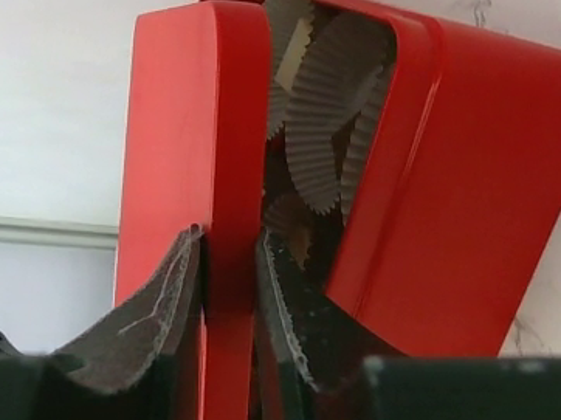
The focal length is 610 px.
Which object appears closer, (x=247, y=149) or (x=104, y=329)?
(x=104, y=329)

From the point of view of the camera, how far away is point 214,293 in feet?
0.441

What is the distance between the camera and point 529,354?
0.184 metres

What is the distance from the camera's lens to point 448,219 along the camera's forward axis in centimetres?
16.2

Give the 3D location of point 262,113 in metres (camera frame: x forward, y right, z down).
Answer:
(0.128, -0.004, -0.021)

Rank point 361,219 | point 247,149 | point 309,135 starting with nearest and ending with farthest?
point 247,149 < point 361,219 < point 309,135

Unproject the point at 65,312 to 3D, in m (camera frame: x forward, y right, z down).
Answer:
(0.827, -0.295, 0.140)

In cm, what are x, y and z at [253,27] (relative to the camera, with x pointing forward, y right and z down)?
(12.5, -0.6, -3.9)

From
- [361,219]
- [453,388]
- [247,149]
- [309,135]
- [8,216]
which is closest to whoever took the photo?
[453,388]

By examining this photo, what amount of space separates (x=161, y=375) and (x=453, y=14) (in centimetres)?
19.8

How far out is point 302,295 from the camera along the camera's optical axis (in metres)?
0.102

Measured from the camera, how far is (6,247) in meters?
0.813

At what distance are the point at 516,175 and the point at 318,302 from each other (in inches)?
3.50

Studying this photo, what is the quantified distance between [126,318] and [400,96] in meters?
0.084

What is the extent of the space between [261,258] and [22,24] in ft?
1.048

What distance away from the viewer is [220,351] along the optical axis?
5.33 inches

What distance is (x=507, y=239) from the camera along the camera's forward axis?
17.3 cm

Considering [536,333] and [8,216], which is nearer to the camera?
[536,333]

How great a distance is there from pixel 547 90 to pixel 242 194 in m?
0.084

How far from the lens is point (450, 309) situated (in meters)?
0.177

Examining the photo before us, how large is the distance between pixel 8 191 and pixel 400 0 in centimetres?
57.5

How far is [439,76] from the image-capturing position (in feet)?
0.469

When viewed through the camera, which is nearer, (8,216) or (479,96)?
(479,96)
